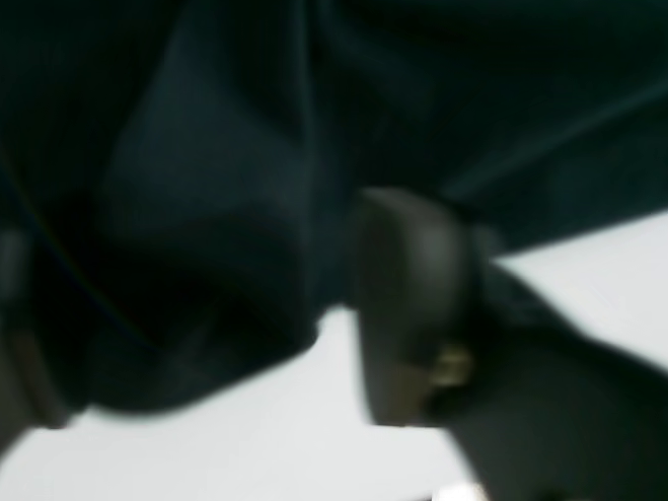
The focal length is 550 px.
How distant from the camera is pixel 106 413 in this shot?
0.506 ft

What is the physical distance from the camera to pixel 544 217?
178mm

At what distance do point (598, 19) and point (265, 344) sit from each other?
12.6 cm

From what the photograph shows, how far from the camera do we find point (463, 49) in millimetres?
155

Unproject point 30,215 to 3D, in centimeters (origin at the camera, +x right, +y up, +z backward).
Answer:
(-7.4, 0.9, -12.4)

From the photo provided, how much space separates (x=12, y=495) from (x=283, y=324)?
0.10 m

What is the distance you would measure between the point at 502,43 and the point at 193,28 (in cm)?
8.3

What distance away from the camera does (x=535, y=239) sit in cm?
17.9

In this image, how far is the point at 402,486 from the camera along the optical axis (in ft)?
0.65

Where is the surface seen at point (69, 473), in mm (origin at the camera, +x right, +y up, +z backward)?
(-83, -70, -160)

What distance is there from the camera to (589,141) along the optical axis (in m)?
0.17

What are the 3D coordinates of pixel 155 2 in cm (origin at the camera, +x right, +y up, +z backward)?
(-4.1, 5.7, -12.2)

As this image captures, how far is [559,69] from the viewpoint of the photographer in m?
0.16

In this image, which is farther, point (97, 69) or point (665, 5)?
point (665, 5)

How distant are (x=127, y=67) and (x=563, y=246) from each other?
13.9 centimetres

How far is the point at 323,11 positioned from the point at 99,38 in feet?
0.18

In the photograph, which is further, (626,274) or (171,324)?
(626,274)

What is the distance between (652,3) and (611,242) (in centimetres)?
7.1

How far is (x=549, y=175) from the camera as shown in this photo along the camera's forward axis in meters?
0.17

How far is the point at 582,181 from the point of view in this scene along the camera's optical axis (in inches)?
7.00
